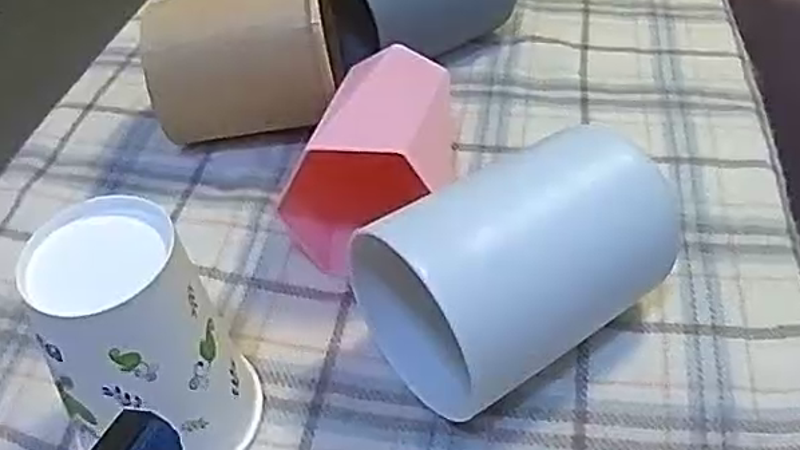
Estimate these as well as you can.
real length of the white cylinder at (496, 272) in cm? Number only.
11.8
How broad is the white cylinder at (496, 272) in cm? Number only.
6.6
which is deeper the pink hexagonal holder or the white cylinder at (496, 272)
pink hexagonal holder
